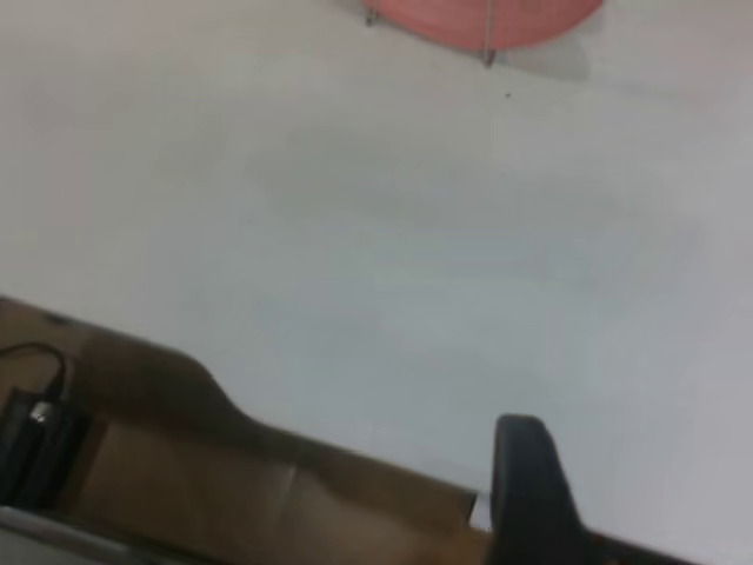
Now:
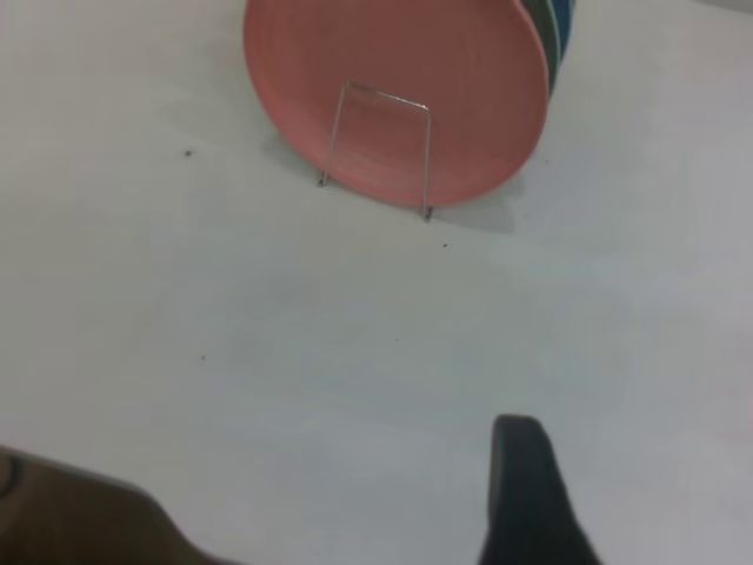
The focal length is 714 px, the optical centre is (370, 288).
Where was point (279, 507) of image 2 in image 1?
[326, 378]
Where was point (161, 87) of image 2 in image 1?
out of view
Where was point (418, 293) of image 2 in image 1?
[474, 153]
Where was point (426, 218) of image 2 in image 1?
[487, 63]
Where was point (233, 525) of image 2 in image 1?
[281, 394]
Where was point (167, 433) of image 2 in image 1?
[213, 302]
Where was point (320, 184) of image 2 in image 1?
[368, 22]
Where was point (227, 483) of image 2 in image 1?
[274, 353]
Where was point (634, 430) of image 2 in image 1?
[702, 306]
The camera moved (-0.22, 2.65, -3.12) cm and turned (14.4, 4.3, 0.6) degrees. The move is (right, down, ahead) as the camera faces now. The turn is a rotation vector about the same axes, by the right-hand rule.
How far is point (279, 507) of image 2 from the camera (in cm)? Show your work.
Same point in image 1: (326, 378)
Lens distortion: small
Without the rotation = (326, 378) rotated by (-14.4, -4.3, -0.6) degrees = (269, 573)
Disparity in y = 573 - 507 = 66 px
Pixels from centre = 573 - 288 = 285 px
Depth = (focal length * move down - pixels from centre * move ahead) / disparity = (714 * 2.65 - 285 * (-3.12)) / 66 = (1892.1 - (-889.2)) / 66 = 2781.3 / 66 = 42.1 cm
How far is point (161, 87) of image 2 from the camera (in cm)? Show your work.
Same point in image 1: out of view, so can't triangulate
Depth by eye: about 57.9 cm
